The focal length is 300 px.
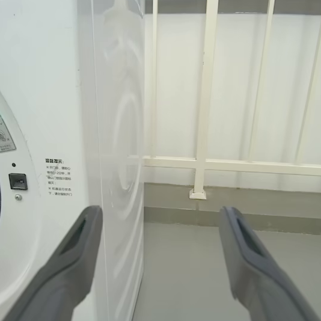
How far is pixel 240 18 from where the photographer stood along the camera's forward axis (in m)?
1.09

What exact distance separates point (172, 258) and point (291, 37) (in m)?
0.89

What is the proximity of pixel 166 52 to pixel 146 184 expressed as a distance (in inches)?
22.01

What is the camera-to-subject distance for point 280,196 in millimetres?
1269

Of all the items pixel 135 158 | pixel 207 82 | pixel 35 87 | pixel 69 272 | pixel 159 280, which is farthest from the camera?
pixel 207 82

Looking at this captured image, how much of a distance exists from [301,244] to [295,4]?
2.796 ft

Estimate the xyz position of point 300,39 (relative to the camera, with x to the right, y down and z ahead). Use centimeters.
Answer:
(50.7, -43.9, 108.9)

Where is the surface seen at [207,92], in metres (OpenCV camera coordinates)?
(0.167, -0.245, 1.074)

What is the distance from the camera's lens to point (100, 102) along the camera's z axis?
370 mm

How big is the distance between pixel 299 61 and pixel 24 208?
109.4cm

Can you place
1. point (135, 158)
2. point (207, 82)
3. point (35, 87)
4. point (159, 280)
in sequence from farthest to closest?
point (207, 82) > point (159, 280) > point (135, 158) > point (35, 87)

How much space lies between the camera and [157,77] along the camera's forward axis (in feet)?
3.81

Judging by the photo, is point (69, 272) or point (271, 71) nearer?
point (69, 272)

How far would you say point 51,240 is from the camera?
14.38 inches

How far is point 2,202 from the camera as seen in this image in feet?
1.25

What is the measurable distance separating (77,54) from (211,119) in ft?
3.10

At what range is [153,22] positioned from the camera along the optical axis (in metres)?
1.08

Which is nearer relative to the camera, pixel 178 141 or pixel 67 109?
pixel 67 109

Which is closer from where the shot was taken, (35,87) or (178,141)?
(35,87)

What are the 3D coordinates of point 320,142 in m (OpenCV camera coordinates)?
(0.634, -0.072, 1.193)

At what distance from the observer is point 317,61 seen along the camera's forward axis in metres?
1.07

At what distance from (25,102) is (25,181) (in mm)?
106

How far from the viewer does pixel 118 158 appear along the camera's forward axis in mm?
478
